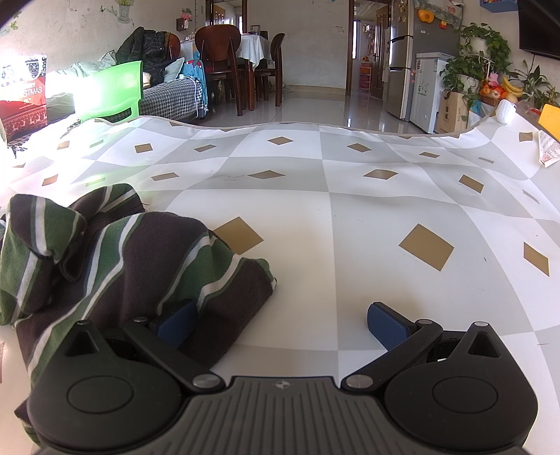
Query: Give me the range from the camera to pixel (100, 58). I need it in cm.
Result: roughly 111.6 centimeters
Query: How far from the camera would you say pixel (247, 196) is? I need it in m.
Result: roughly 0.273 meters
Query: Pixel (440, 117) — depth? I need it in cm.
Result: roughly 157.8 centimeters
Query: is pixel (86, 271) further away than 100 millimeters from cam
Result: yes
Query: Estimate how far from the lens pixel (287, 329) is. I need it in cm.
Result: roughly 14.9 centimeters
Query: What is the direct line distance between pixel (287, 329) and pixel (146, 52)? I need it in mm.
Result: roughly 2148 millimeters
